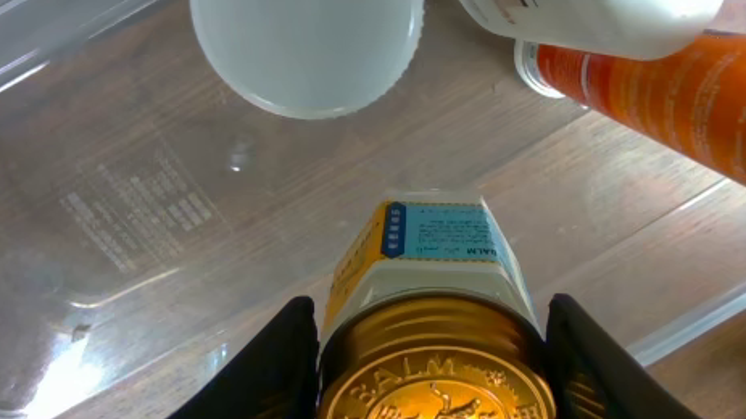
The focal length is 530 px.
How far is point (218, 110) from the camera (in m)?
0.182
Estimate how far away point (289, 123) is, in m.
0.187
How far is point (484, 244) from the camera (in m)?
0.094
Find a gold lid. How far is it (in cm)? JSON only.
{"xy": [431, 363], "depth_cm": 7.6}
